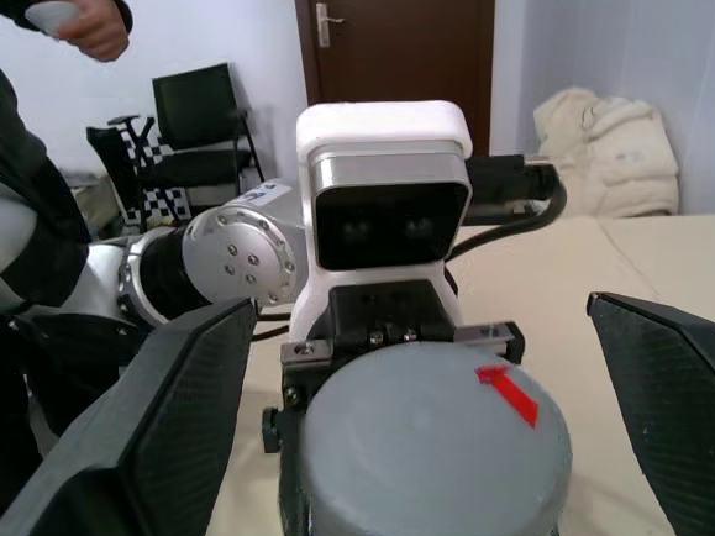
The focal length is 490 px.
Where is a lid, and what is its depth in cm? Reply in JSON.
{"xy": [429, 473], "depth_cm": 7.4}
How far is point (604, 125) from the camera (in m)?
1.014
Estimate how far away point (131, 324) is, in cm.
27.5
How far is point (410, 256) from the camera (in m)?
0.152
